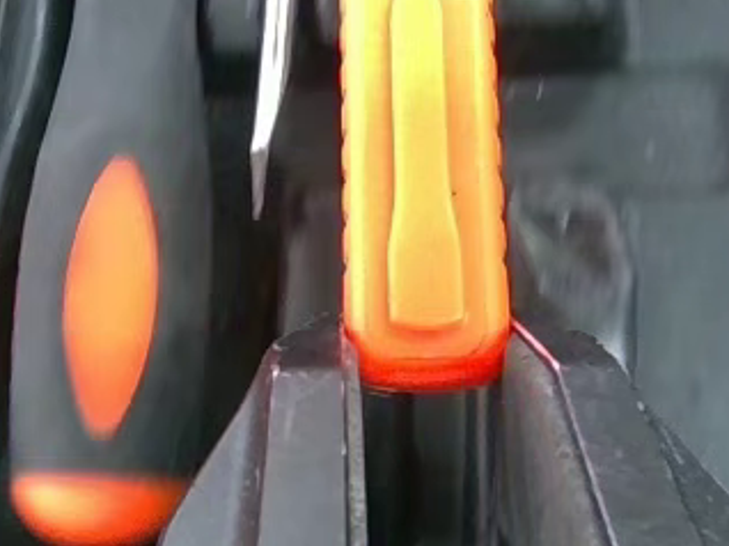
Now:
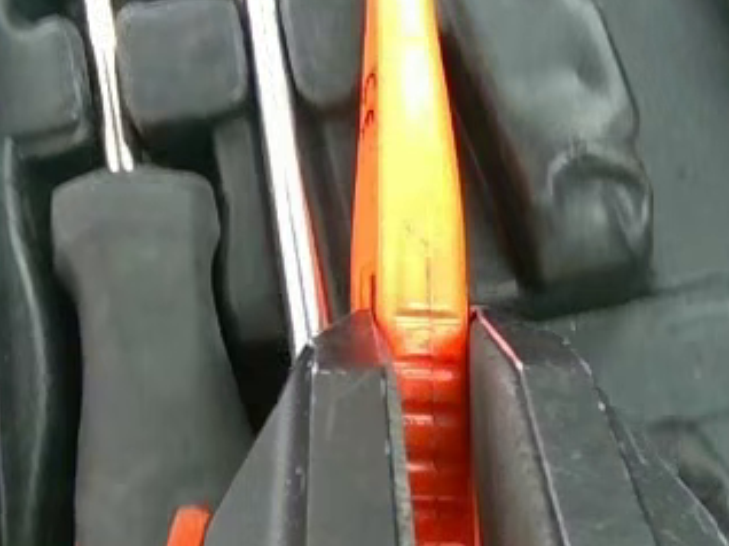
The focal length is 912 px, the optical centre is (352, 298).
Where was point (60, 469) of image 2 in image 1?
[36, 125]
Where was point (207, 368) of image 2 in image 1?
[169, 55]
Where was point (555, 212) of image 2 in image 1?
out of view
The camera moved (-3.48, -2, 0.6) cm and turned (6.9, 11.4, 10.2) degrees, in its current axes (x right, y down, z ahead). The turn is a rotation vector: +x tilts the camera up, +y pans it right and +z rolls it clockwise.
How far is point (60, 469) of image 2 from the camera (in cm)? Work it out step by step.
Same point in image 1: (36, 125)
Lens distortion: small
Without the rotation = (36, 125) rotated by (-6.9, -11.4, -10.2) degrees = (-198, 306)
Shift in x = -198 − 60 = -258 px
Pixels from centre = -198 − 352 = -550 px
Depth = (focal length × move right − pixels from centre × move ahead) / shift = (912 × (-3.48) − (-550) × 0.6) / (-258) = (-3173.76 − (-330)) / (-258) = -2843.76 / (-258) = 11.0 cm
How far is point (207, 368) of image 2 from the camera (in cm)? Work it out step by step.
Same point in image 1: (169, 55)
Lens distortion: small
Without the rotation = (169, 55) rotated by (-6.9, -11.4, -10.2) degrees = (-56, 211)
Shift in x = -56 − 207 = -263 px
Pixels from centre = -56 − 352 = -408 px
Depth = (focal length × move right − pixels from centre × move ahead) / shift = (912 × (-3.48) − (-408) × 0.6) / (-263) = (-3173.76 − (-244.8)) / (-263) = -2928.96 / (-263) = 11.1 cm
